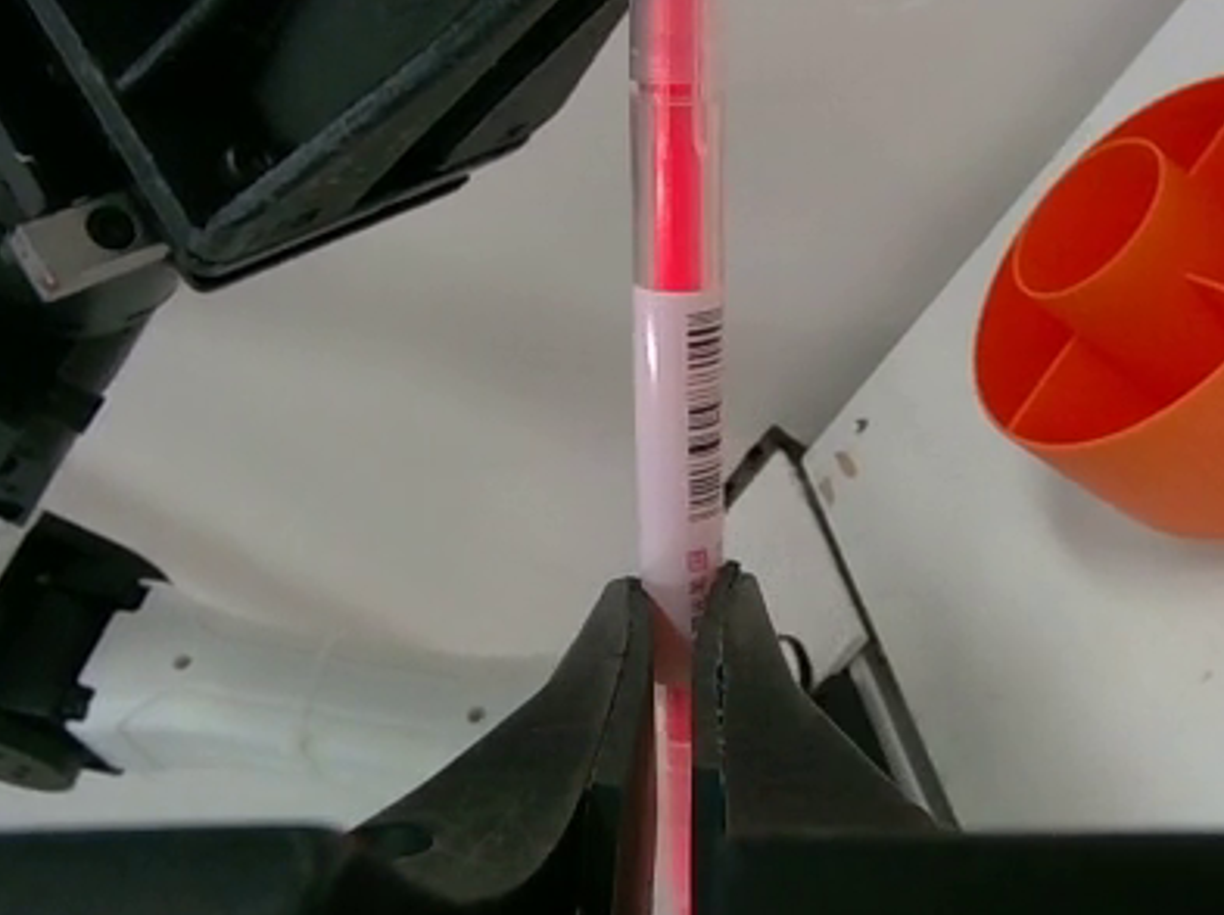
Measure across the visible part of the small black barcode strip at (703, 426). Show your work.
Real size ≈ 2.3 cm
Endpoints: (703, 312), (703, 518)
Size in the image = 518 - 312 = 206 px
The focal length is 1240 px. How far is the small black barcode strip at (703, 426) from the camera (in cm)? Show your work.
Depth = focal length * real size / size in the image = 1240 * 2.3 / 206 = 13.8 cm
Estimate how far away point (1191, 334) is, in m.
0.396
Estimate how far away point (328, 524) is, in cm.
76.2
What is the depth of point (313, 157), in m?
0.145
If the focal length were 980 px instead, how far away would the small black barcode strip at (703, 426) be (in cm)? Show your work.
Depth = focal length * real size / size in the image = 980 * 2.3 / 206 = 10.9 cm
